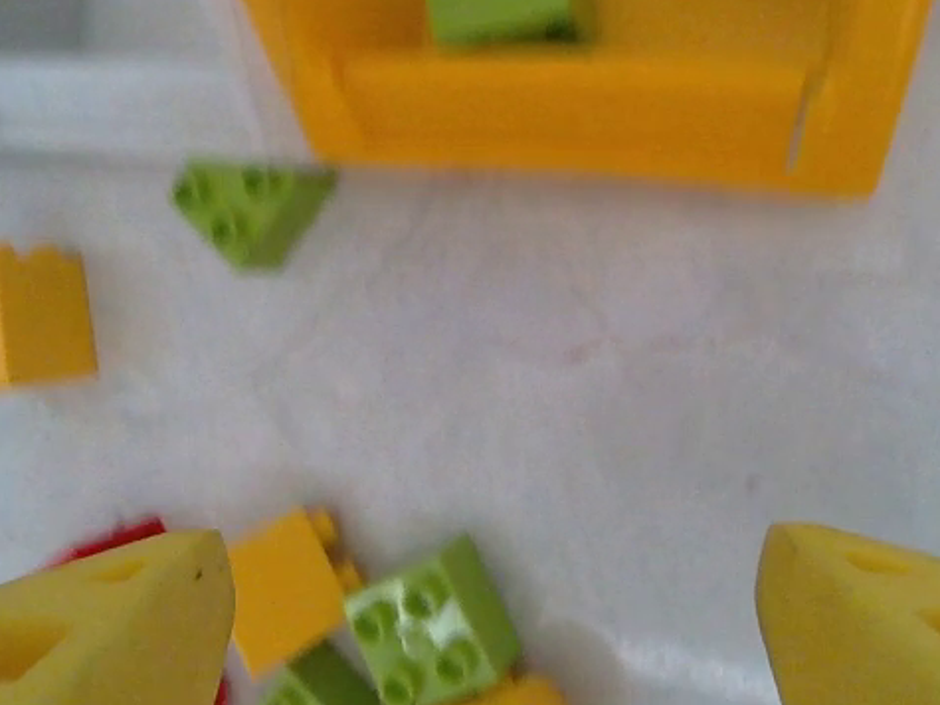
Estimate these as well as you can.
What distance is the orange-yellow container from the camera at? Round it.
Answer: 0.15 m
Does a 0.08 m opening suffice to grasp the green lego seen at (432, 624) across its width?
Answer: yep
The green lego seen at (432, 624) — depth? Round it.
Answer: 0.19 m
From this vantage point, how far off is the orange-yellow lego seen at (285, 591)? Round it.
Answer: 0.20 m
